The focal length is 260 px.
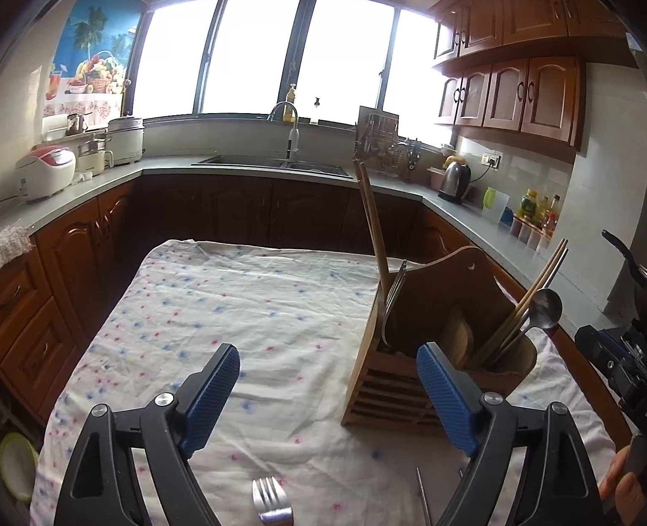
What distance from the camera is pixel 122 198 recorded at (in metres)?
0.97

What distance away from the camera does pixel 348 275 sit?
0.50 metres

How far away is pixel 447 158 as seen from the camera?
163.7 centimetres

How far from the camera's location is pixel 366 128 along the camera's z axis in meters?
1.49

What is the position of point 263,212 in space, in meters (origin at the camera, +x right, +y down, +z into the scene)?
(-0.298, -0.253, 1.249)

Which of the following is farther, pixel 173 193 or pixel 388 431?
pixel 173 193

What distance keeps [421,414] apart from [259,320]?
0.25m

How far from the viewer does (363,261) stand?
0.55 metres

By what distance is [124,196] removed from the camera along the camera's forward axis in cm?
98.5

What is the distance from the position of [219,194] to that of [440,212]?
3.468 feet

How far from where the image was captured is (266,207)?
1238 mm

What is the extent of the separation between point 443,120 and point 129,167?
2.09m

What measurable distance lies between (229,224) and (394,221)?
0.87 m

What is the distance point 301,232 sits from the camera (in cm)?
131.6

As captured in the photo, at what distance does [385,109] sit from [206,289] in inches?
73.49

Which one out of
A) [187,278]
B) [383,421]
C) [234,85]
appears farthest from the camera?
[234,85]

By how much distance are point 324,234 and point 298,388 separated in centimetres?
110.0

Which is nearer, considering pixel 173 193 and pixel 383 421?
pixel 383 421

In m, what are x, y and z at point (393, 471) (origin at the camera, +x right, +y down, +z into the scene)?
(0.069, 0.206, 0.189)

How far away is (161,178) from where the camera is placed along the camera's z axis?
1102 millimetres

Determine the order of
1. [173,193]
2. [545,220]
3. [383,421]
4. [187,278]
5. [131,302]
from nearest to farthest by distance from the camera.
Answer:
[383,421]
[131,302]
[187,278]
[545,220]
[173,193]

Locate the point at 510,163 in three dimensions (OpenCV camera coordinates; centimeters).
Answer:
(112.6, -62.3, 119.0)

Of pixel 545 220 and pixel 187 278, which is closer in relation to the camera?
pixel 187 278
